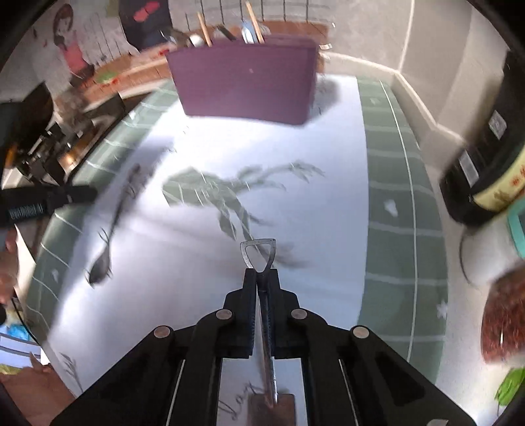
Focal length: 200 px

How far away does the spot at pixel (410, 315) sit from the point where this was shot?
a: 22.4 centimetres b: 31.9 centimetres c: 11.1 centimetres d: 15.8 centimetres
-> c: 11.1 centimetres
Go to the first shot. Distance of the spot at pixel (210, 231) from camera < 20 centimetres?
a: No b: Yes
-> b: Yes
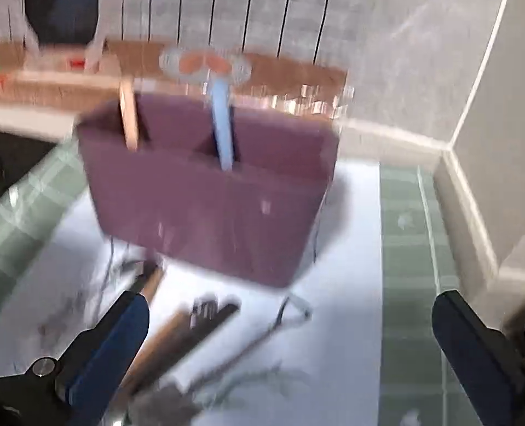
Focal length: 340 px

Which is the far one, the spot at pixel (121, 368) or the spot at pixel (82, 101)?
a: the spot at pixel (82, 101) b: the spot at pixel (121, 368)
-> a: the spot at pixel (82, 101)
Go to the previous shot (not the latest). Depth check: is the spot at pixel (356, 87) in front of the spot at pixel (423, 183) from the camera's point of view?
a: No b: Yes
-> a: No
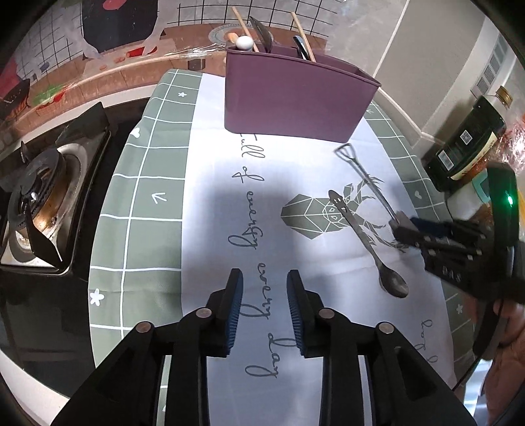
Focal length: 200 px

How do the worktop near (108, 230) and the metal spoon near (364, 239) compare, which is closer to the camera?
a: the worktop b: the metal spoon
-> a: the worktop
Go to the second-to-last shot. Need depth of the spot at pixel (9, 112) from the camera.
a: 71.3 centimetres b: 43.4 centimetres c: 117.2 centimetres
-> b: 43.4 centimetres
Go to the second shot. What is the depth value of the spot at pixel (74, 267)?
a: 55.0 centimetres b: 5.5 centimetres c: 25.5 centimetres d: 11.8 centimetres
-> c: 25.5 centimetres
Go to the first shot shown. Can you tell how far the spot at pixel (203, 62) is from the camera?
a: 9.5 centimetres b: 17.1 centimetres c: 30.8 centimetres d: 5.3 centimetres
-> b: 17.1 centimetres
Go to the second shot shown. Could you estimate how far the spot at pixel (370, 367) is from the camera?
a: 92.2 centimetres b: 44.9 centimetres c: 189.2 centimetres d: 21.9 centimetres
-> d: 21.9 centimetres
